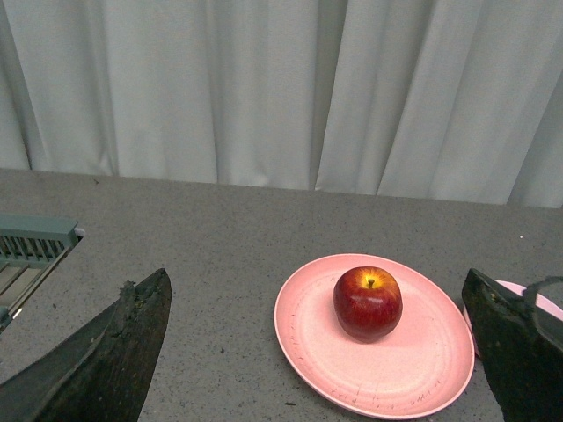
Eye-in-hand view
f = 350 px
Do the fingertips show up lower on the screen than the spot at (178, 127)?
yes

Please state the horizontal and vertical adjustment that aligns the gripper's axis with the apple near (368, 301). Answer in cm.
8.4 cm to the right / 20.0 cm down

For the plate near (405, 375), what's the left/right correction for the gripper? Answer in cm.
12.5 cm to the right

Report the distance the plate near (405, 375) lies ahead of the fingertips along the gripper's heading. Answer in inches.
6.3 in

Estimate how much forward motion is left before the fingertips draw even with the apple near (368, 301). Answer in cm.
20.1 cm

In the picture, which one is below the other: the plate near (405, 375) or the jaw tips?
the plate near (405, 375)

